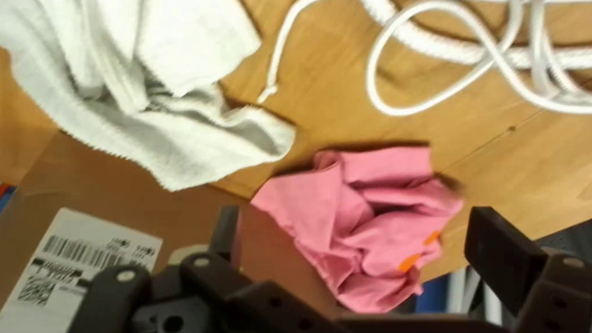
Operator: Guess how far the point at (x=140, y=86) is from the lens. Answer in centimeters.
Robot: I'd estimate 31.6cm.
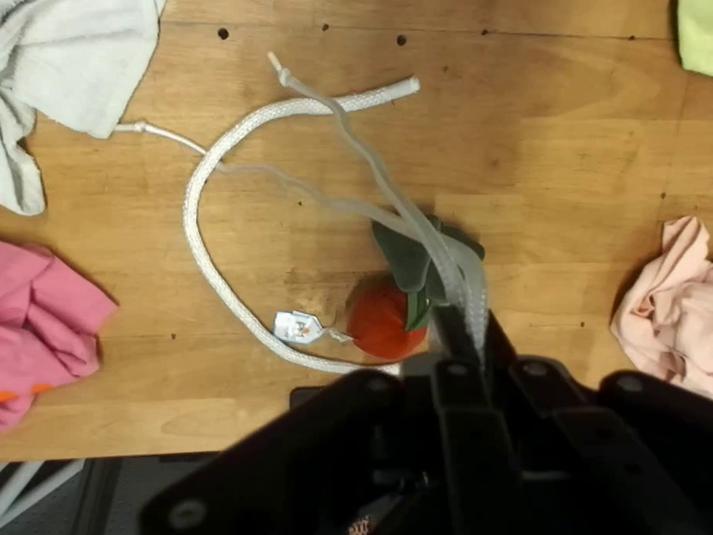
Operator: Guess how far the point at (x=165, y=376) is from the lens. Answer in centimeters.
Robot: I'd estimate 62.7cm.
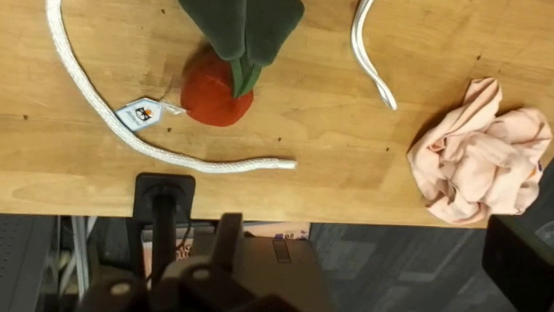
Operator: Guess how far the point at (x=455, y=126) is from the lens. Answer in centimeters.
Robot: I'd estimate 58.7cm.
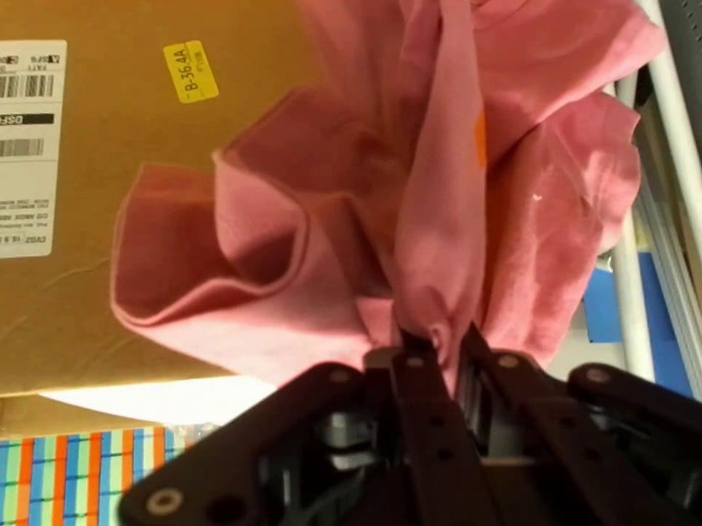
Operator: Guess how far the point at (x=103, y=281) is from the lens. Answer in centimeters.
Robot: I'd estimate 29.1cm.
